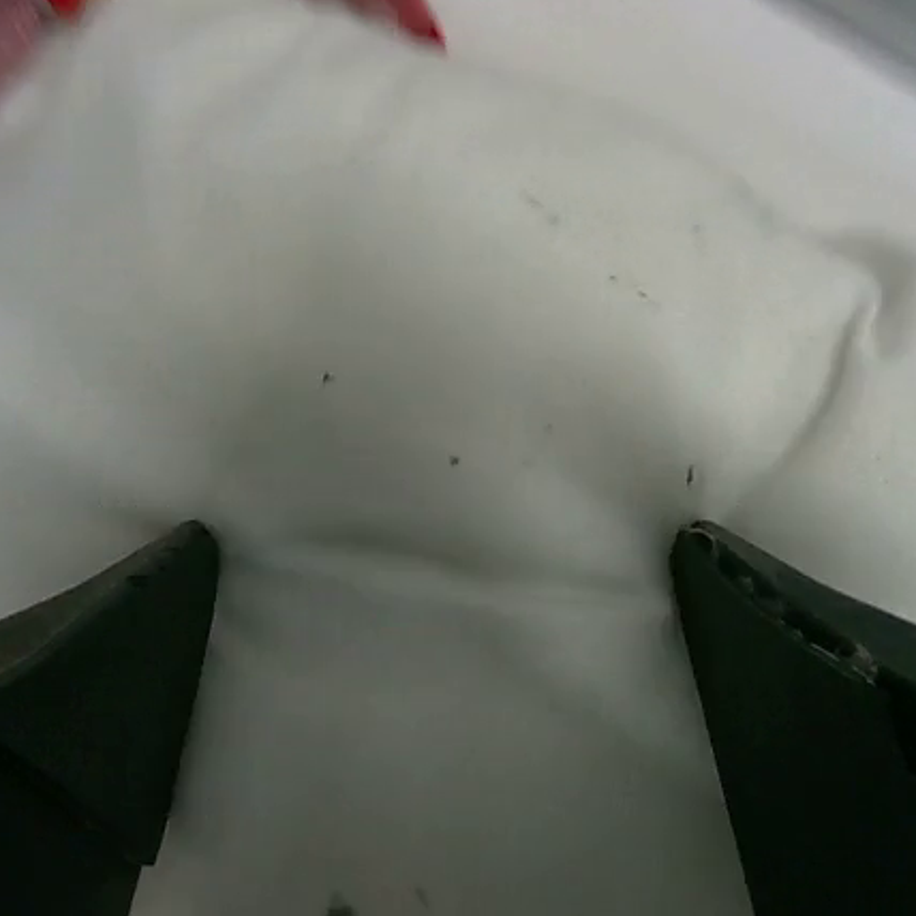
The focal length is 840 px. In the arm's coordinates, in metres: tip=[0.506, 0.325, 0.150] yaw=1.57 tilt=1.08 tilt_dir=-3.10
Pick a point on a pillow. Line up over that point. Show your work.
Pillow: pixel (309, 285)
Where the gripper would land: (449, 546)
Error right in the image ~ -0.027 m
Error up in the image ~ 0.051 m
Image right, in the arm's axes = (cos(yaw), sin(yaw)) = (cos(1.57), sin(1.57)) = (0.001, 1.000)
Image up, in the arm's axes = (-sin(yaw), cos(yaw)) = (-1.000, 0.001)
Move = error right * image right + error up * image up = -0.027 * (0.001, 1.000) + 0.051 * (-1.000, 0.001) = (-0.051, -0.027) m
Goal = tip + move = (0.506, 0.325) + (-0.051, -0.027) = (0.455, 0.298) m
Distance to move = sqrt((-0.051)**2 + (-0.027)**2) = 0.058 m
Lined up to begin with (within 0.02 m)? 0.058 >= 0.02, so no
